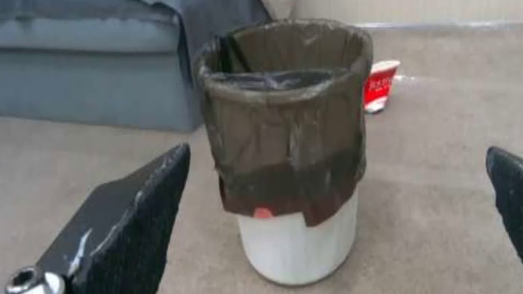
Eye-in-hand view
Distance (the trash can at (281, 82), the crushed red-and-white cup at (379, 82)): 0.568m.
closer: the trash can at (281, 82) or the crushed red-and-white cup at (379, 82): The trash can.
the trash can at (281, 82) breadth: 0.211m.
